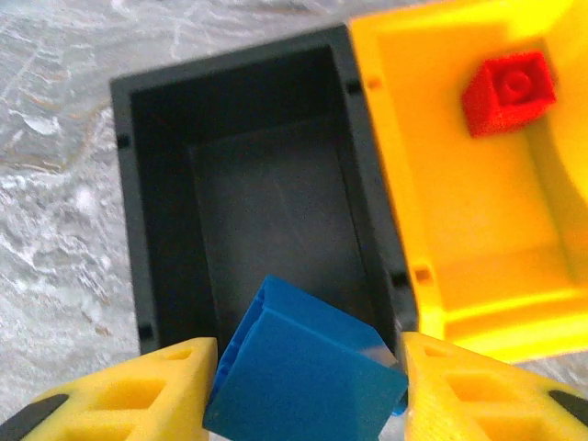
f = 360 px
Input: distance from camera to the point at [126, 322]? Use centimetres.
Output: Approx. 23.8 centimetres
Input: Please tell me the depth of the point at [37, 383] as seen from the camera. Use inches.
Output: Approx. 9.3 inches
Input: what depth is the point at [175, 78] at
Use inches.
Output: Approx. 6.9 inches
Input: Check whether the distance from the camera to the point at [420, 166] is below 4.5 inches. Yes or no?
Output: No
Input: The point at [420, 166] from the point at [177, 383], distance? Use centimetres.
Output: Approx. 20.4 centimetres
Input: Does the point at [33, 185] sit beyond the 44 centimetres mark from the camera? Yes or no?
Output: No
